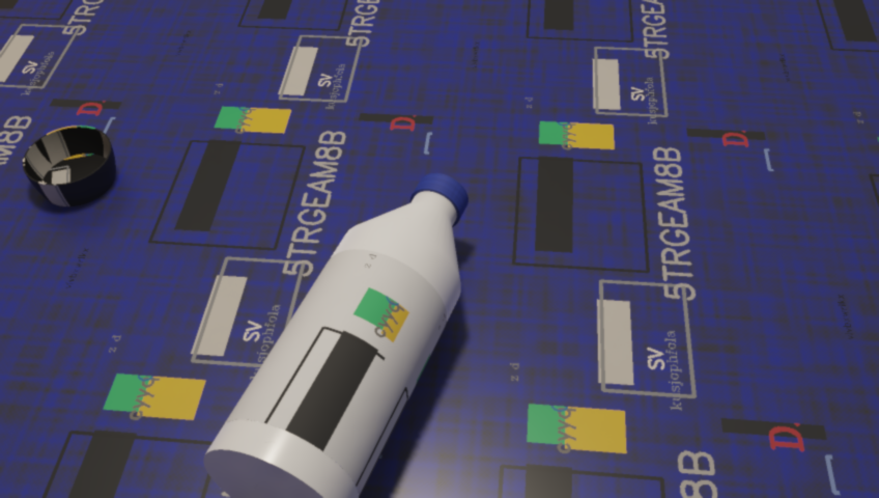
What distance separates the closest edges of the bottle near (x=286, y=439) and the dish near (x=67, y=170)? 174 millimeters
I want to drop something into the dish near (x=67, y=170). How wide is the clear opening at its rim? 51 millimeters
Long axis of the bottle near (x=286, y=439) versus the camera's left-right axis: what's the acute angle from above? 68°
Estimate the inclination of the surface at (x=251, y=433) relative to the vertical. 74°
